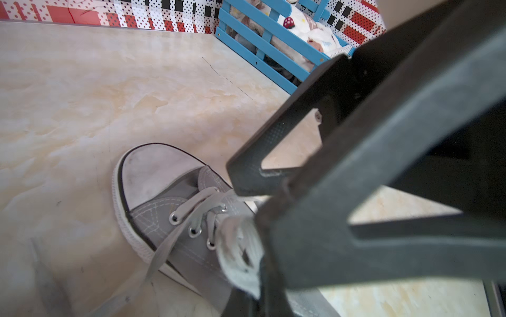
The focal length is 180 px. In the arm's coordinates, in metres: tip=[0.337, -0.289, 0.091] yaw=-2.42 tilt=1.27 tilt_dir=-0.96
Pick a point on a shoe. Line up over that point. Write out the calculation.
Shoe: pixel (170, 217)
Spot straight below the gripper: (223, 289)
Gap right in the image ≈ -0.053 m
Gap up in the image ≈ 0.031 m
Image right, in the arm's axes = (cos(yaw), sin(yaw)) = (cos(-2.42), sin(-2.42)) = (-0.751, -0.661)
Image up, in the arm's axes = (-sin(yaw), cos(yaw)) = (0.661, -0.751)
Move = gap right * image right + gap up * image up = -0.053 * (-0.751, -0.661) + 0.031 * (0.661, -0.751) = (0.060, 0.012) m
Target = tip + move = (0.337, -0.289) + (0.060, 0.012) = (0.397, -0.277) m
Length of the move = sqrt(0.060^2 + 0.012^2) = 0.061 m
Lined up to begin with (within 0.02 m)? 0.061 >= 0.02, so no
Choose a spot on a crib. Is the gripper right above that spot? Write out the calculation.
Crib: pixel (262, 38)
Spot straight below the gripper: (223, 289)
Gap right in the image ≈ 0.016 m
Gap up in the image ≈ 0.427 m
Image right, in the arm's axes = (cos(yaw), sin(yaw)) = (cos(-2.42), sin(-2.42)) = (-0.751, -0.661)
Image up, in the arm's axes = (-sin(yaw), cos(yaw)) = (0.661, -0.751)
Move = gap right * image right + gap up * image up = 0.016 * (-0.751, -0.661) + 0.427 * (0.661, -0.751) = (0.270, -0.331) m
Target = tip + move = (0.337, -0.289) + (0.270, -0.331) = (0.607, -0.620) m
Length of the move = sqrt(0.270^2 + (-0.331)^2) = 0.427 m
Lined up (within 0.02 m)? 0.427 >= 0.02, so no
